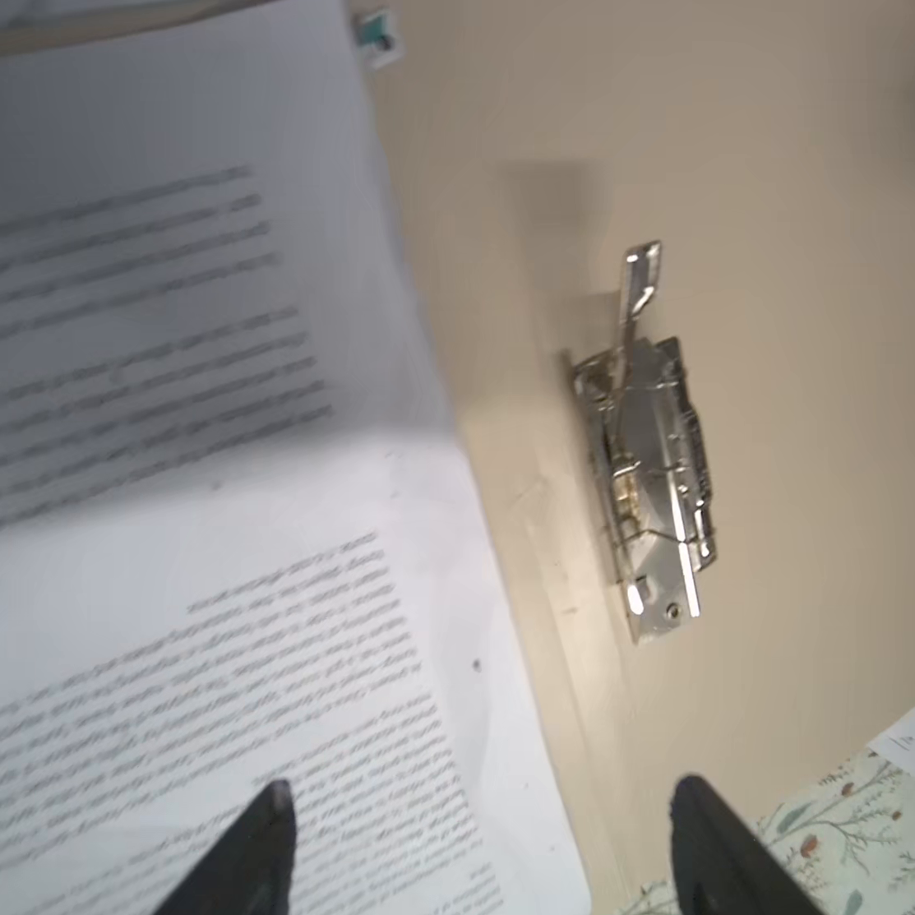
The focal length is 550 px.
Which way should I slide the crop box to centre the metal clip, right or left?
right

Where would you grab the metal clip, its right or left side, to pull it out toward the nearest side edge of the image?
right

